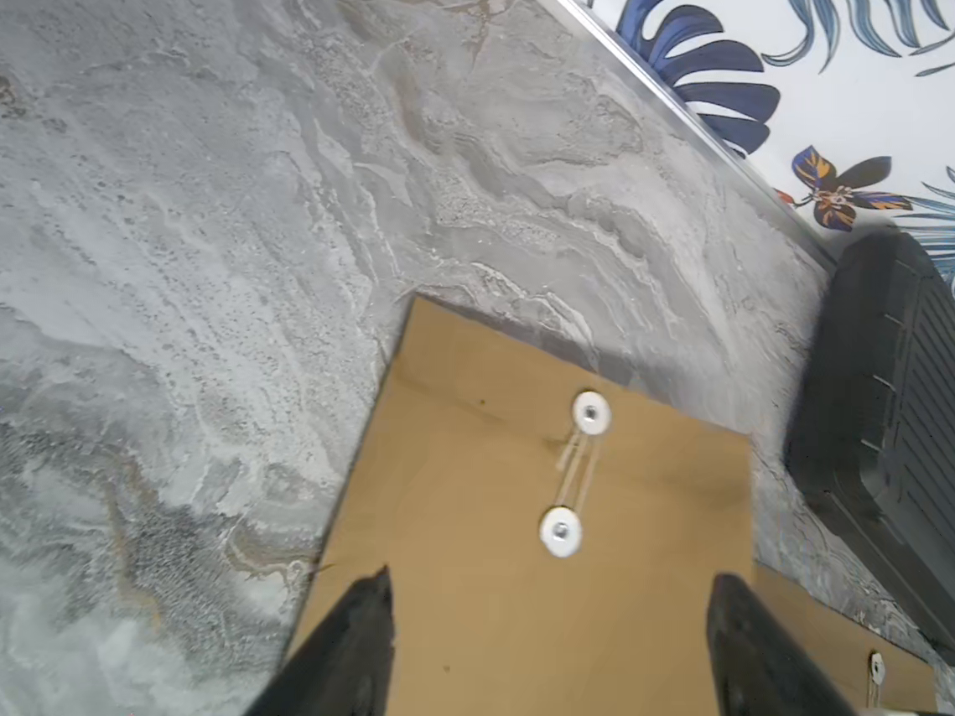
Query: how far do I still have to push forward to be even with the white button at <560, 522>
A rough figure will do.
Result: 7 inches.
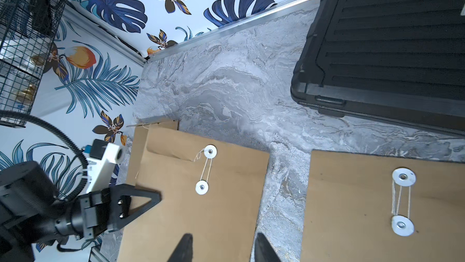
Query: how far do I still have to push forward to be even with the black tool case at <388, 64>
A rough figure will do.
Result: 7 inches.
